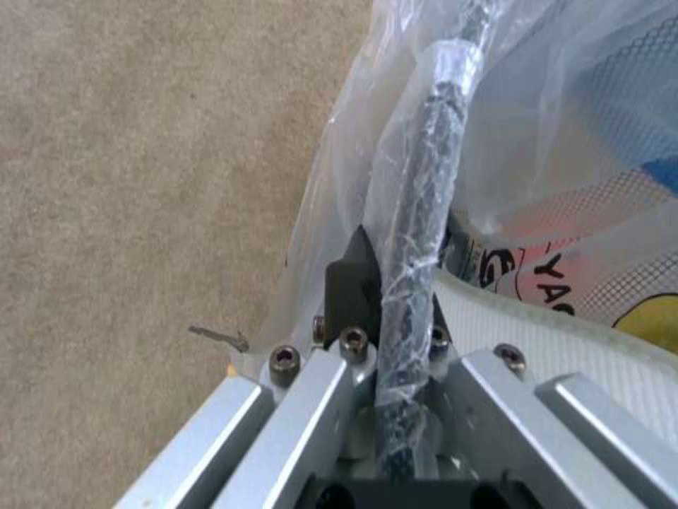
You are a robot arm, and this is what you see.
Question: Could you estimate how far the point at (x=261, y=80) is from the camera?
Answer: 46.0 centimetres.

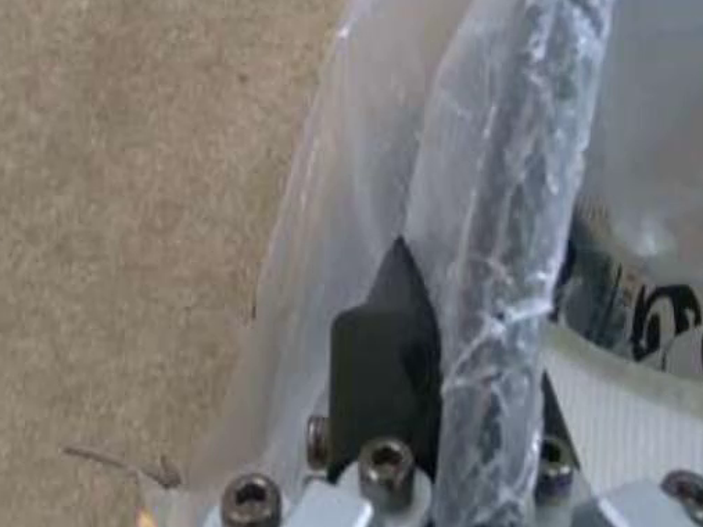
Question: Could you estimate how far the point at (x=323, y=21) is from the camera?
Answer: 46.7 centimetres.

